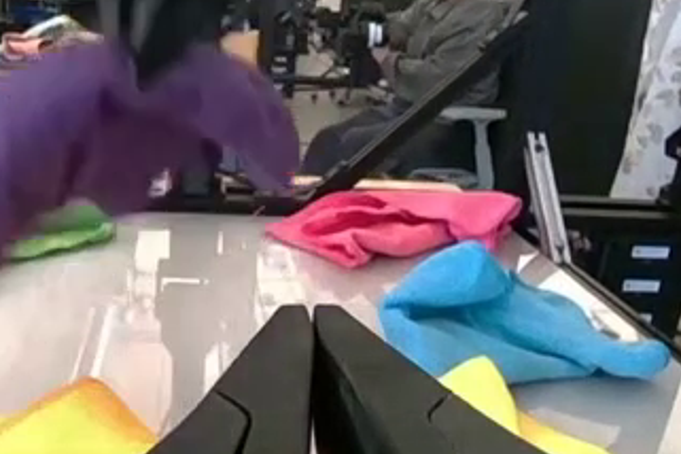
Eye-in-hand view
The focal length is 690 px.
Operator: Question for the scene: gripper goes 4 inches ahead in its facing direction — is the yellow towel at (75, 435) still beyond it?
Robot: yep
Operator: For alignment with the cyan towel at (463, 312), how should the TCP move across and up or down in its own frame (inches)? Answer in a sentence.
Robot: In the gripper frame, pointing the fingers straight at the cyan towel at (463, 312) calls for a shift of 5.6 inches right and 7.0 inches down.
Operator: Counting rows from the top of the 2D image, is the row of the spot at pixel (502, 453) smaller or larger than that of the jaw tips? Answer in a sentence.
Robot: The row number is larger for the spot at pixel (502, 453).
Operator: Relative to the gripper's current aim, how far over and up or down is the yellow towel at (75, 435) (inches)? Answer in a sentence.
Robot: The sideways and vertical offset from the gripper's axis to the yellow towel at (75, 435) is 3.5 inches left and 5.4 inches down.
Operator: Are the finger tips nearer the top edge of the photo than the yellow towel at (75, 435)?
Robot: Yep.
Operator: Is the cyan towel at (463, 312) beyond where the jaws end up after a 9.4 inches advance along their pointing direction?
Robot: yep
